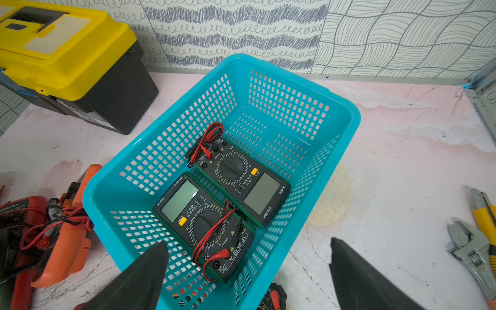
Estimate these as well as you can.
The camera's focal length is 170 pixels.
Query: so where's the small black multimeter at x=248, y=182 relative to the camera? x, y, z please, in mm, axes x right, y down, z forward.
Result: (6, 50, 303)
